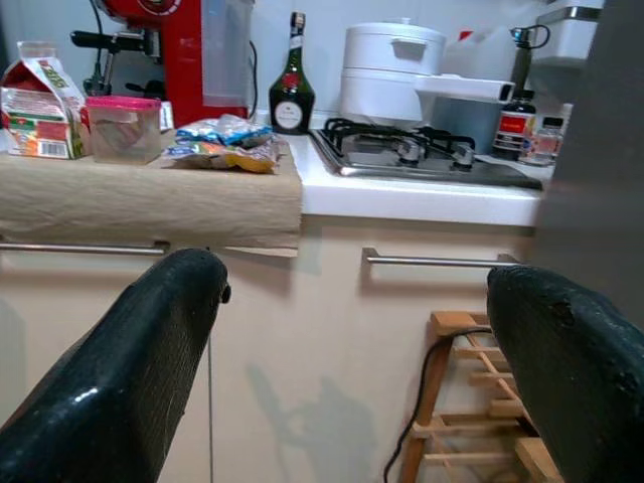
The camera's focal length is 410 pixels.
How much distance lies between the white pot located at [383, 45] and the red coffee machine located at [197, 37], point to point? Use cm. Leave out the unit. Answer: 31.9
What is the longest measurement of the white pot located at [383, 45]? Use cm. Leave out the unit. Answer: 17.7
